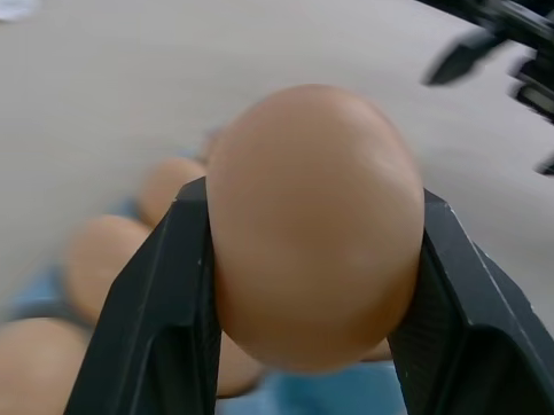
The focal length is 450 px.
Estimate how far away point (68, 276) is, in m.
0.184
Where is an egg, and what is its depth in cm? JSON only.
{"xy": [314, 186], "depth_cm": 6.6}
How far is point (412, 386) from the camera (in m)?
0.069
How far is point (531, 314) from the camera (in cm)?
6.2
